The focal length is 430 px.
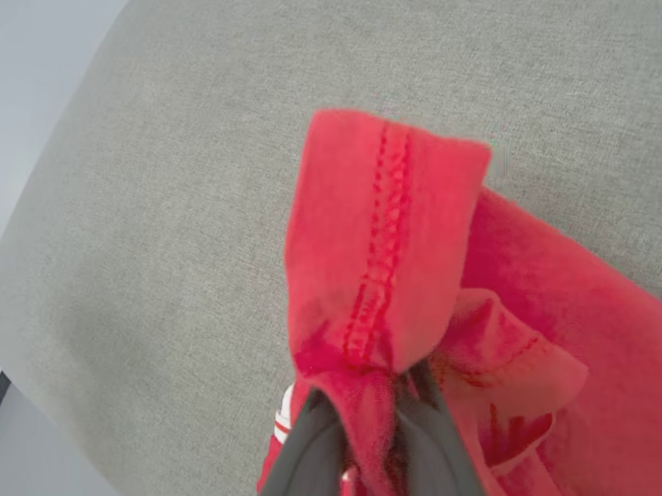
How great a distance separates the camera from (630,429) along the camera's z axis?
0.534 ft

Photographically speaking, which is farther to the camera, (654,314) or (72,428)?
(72,428)

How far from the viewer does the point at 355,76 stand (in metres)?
0.32

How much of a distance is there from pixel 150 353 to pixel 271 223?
0.443 ft

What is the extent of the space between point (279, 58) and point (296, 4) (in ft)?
0.22

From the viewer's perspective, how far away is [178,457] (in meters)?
0.29

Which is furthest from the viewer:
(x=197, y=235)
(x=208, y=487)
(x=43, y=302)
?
(x=43, y=302)

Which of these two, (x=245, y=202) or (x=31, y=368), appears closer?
(x=245, y=202)

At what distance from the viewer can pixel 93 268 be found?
0.39 m

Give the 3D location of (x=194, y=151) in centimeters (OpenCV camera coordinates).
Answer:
(-11.2, -7.9, 36.9)

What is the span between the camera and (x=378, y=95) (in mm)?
301

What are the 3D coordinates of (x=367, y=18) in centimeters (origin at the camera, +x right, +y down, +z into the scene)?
(2.9, -18.0, 34.4)

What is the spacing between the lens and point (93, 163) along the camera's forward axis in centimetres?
44.6

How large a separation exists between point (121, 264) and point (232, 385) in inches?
6.36

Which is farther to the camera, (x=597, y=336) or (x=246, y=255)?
(x=246, y=255)

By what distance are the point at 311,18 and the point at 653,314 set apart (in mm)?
341

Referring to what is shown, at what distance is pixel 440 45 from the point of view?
29.9 cm

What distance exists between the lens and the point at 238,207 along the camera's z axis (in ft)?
1.05

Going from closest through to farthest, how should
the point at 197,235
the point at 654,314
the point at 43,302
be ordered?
the point at 654,314 → the point at 197,235 → the point at 43,302

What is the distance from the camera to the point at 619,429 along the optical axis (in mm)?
164

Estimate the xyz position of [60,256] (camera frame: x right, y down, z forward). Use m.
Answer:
(-0.251, 0.008, 0.418)

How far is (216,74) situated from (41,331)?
0.28 meters

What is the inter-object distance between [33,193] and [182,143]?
229 millimetres
